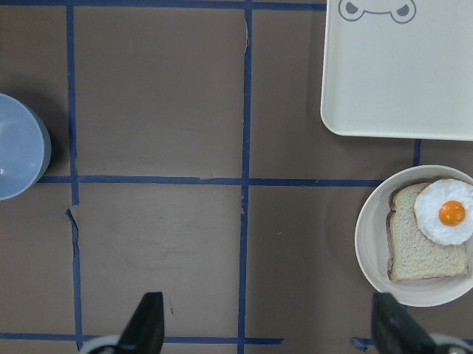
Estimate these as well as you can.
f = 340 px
If the gripper's lateral error is its position minus the bread at <416, 257>'s, with rightward positive in the camera view, is that error negative or positive?
Negative
Seen from the camera, to align the gripper with the fried egg at <444, 204>, should I move the fried egg at <444, 204> right or left?
Left
If grasping right here misses the bread at <416, 257>, should the retry be further to the right or left in the camera view?
Right
